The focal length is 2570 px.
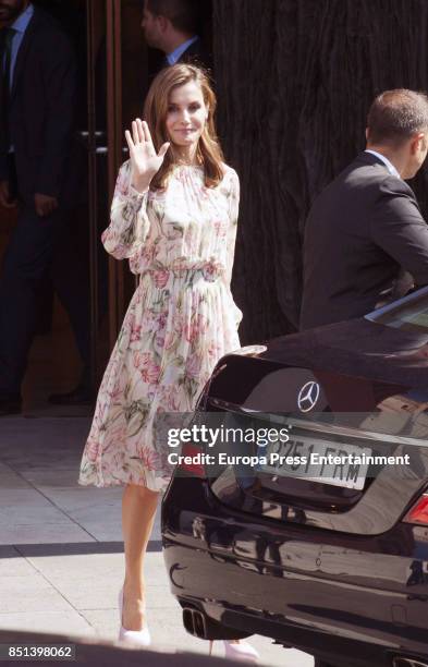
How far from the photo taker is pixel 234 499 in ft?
20.2

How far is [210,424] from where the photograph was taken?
6.44m

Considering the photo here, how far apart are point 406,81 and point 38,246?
443 cm

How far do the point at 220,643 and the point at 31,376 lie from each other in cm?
1045

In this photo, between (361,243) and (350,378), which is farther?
(361,243)

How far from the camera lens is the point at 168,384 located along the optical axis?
7932mm

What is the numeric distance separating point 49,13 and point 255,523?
11.4 meters

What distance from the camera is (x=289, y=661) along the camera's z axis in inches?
299

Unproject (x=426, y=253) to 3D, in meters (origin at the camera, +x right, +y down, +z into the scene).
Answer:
(0.62, -0.23, 7.49)

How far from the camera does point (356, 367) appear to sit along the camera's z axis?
5931 mm

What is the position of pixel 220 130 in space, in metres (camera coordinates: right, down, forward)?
(0.04, -1.12, 14.15)

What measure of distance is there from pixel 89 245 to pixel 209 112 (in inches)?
317

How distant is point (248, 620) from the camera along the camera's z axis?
5.92 meters

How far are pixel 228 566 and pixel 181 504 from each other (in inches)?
15.7

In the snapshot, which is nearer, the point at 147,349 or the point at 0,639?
the point at 0,639

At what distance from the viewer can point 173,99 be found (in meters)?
8.18

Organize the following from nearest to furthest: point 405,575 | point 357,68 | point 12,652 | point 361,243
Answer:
point 12,652, point 405,575, point 361,243, point 357,68

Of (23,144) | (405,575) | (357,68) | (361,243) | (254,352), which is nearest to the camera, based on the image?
(405,575)

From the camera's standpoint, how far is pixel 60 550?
978 centimetres

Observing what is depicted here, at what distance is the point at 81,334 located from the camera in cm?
1654

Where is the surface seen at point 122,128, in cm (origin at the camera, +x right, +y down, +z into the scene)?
(-55, -123, 1539)

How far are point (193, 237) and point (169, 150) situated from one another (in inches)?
12.7

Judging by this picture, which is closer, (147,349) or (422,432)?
(422,432)
